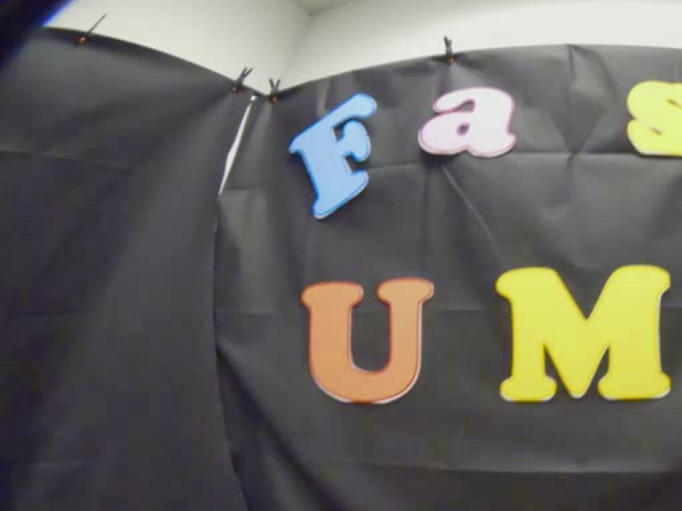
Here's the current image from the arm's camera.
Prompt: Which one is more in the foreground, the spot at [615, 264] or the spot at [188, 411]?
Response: spot at [615, 264]

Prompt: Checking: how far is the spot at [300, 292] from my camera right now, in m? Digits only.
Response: 1.105

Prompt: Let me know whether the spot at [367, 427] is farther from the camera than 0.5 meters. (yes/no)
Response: yes

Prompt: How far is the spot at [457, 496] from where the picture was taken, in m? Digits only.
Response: 0.756

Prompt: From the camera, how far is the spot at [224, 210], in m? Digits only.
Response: 1.261

